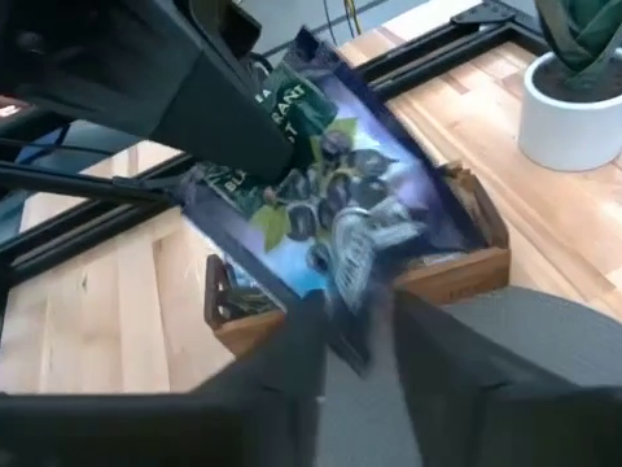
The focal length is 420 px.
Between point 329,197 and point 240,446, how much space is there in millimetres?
81

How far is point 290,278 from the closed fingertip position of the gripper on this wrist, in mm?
21

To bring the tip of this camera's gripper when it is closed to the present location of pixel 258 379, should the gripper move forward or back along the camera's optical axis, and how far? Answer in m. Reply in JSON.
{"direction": "back", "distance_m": 0.048}

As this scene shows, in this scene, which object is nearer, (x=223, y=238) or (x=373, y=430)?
(x=223, y=238)

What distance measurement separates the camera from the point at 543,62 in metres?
0.390

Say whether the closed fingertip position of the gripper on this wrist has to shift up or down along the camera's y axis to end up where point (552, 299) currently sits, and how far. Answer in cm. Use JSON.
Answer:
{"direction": "down", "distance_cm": 3.3}

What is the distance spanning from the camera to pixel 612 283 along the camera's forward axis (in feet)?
1.050

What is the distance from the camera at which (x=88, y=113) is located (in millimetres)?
113

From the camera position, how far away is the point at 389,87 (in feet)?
1.768

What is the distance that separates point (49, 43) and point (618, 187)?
0.433 metres

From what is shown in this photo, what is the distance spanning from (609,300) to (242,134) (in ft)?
1.076

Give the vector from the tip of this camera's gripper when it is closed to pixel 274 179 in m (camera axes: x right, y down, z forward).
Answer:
(-0.024, -0.034, 0.009)

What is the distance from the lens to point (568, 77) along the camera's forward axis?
1.158 ft

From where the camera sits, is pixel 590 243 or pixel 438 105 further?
pixel 438 105

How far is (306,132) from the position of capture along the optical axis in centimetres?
11.5

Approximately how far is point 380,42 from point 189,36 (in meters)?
0.595

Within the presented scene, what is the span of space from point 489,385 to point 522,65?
1.828ft

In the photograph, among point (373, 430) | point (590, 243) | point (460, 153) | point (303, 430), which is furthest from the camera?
point (460, 153)

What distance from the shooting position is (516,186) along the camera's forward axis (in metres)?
0.404

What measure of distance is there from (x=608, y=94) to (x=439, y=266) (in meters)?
0.213

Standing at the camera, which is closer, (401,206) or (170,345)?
(401,206)

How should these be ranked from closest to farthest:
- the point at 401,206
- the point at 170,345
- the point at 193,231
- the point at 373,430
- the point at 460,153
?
the point at 401,206 < the point at 373,430 < the point at 170,345 < the point at 460,153 < the point at 193,231

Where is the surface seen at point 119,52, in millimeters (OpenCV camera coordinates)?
(-50, -48, 112)

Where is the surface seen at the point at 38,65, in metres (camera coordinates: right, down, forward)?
(-0.070, -0.043, 0.109)

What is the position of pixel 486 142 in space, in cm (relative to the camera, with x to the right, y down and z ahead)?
(19.2, -10.0, 45.1)

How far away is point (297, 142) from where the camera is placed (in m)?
0.116

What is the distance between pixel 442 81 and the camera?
538 mm
